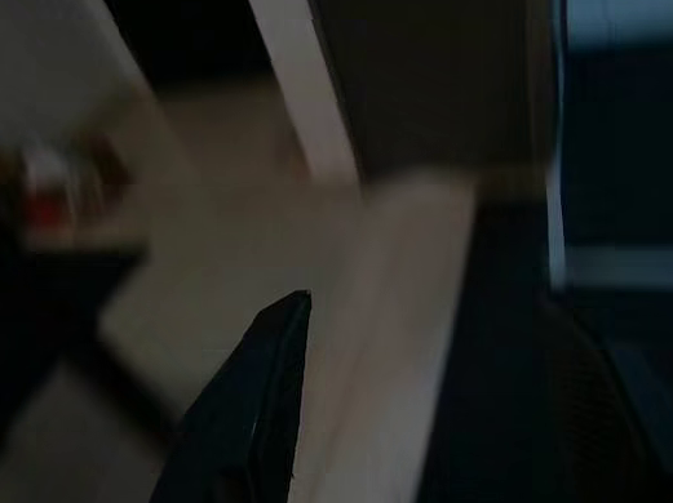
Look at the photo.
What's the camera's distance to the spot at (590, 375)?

roughly 3.2 in

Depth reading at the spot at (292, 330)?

roughly 3.6 in

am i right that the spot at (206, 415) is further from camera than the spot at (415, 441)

no

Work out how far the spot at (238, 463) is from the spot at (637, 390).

roughly 2.2 in

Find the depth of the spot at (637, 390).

roughly 2.9 in

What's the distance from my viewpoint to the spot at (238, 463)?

roughly 2.7 in

